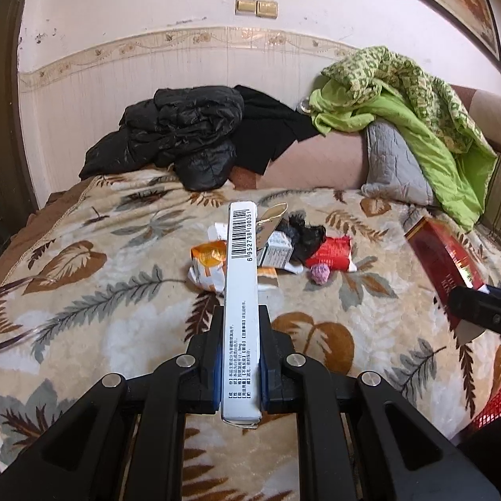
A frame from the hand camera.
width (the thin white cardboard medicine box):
0.6 inches
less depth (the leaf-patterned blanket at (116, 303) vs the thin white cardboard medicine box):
The thin white cardboard medicine box
